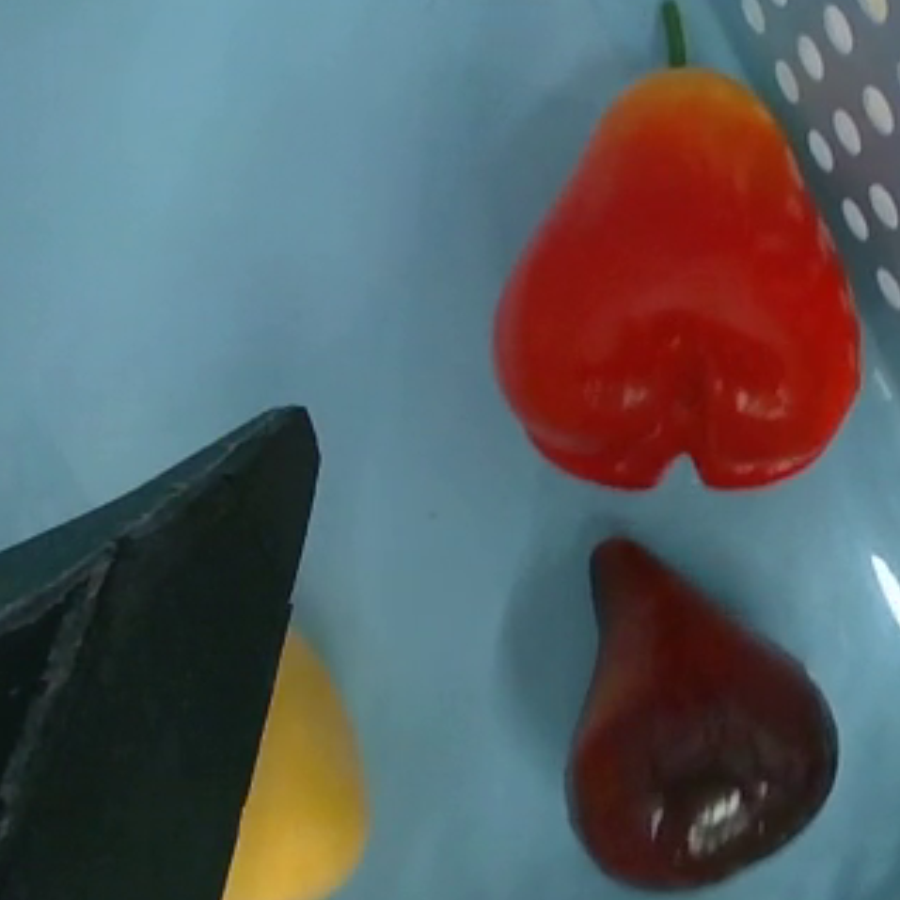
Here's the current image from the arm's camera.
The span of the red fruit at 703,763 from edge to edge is 4 centimeters.
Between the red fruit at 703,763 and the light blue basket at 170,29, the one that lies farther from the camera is the light blue basket.
